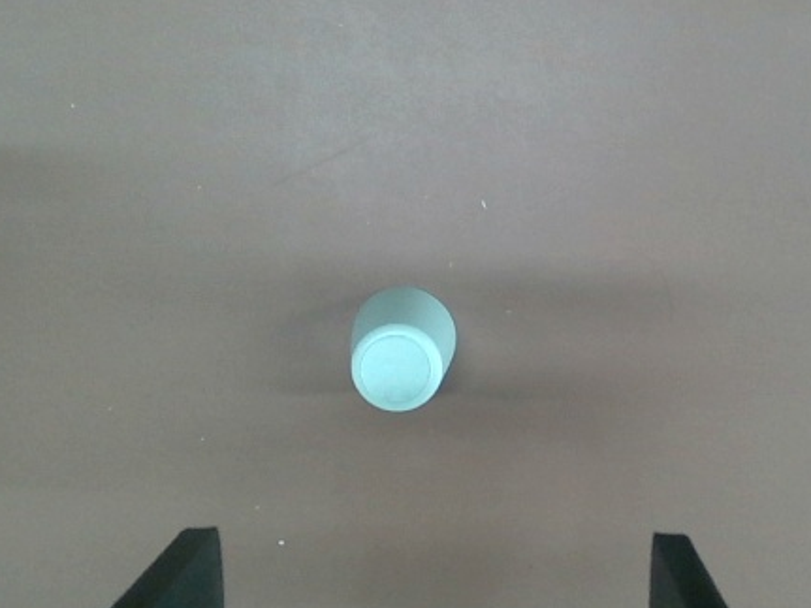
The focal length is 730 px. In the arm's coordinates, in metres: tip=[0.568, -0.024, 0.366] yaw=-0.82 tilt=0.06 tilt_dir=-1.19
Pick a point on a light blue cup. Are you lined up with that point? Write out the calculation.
Light blue cup: pixel (405, 337)
Going straight down, the gripper lands at: (444, 299)
Error right in the image ~ -0.024 m
Error up in the image ~ -0.011 m
Image right, in the arm's axes = (cos(yaw), sin(yaw)) = (cos(-0.82), sin(-0.82)) = (0.682, -0.731)
Image up, in the arm's axes = (-sin(yaw), cos(yaw)) = (0.731, 0.682)
Move = error right * image right + error up * image up = -0.024 * (0.682, -0.731) + (-0.011) * (0.731, 0.682) = (-0.024, 0.010) m
New position = tip + move = (0.568, -0.024) + (-0.024, 0.010) = (0.544, -0.014) m
Distance to move = sqrt((-0.024)**2 + 0.010**2) = 0.026 m
Lined up (within 0.02 m)? 0.026 >= 0.02, so no
